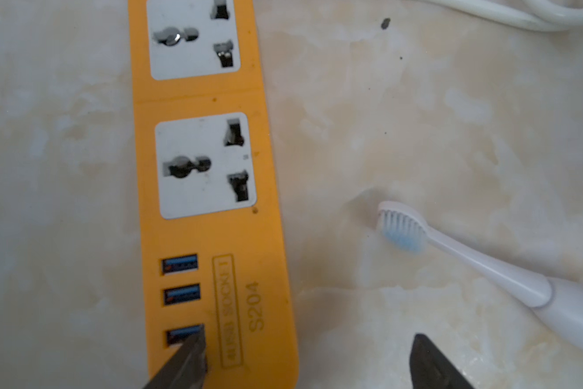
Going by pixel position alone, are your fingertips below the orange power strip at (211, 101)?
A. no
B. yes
B
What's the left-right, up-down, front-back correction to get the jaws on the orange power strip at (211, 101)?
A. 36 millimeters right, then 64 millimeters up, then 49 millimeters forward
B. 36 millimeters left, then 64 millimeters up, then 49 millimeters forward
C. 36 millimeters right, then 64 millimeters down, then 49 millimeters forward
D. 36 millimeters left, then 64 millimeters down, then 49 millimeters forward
B
